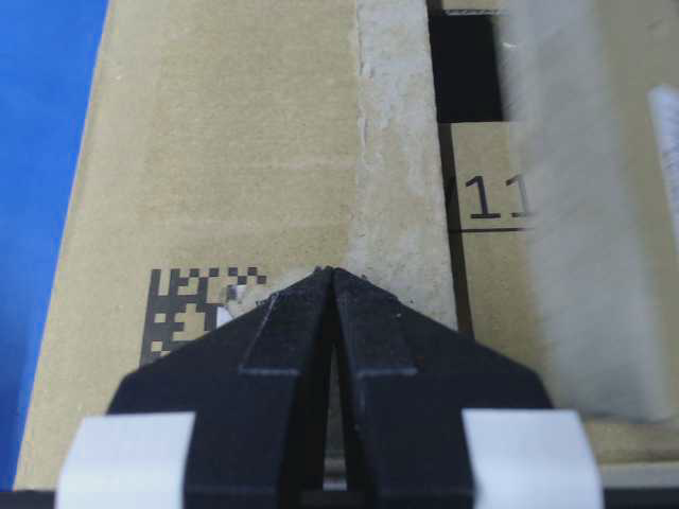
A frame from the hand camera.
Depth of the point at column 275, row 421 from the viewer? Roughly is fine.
3 in

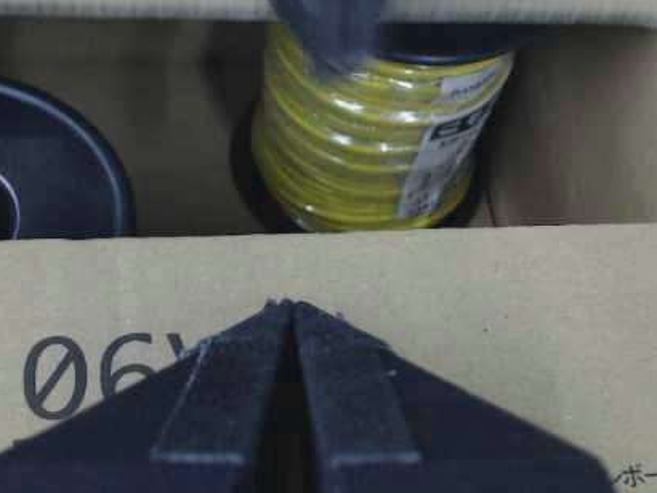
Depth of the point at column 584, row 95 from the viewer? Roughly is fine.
11 in

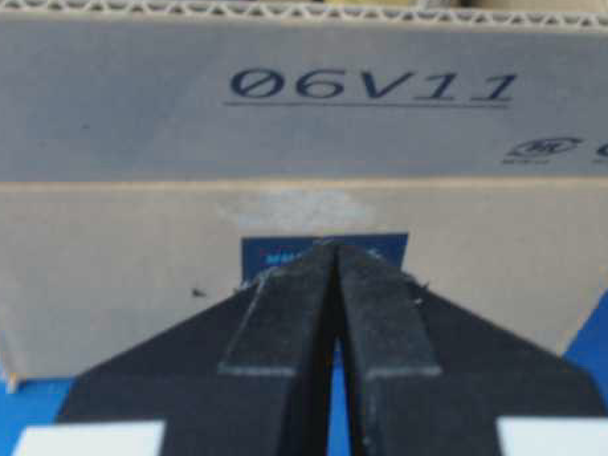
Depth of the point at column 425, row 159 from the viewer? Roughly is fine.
9 in

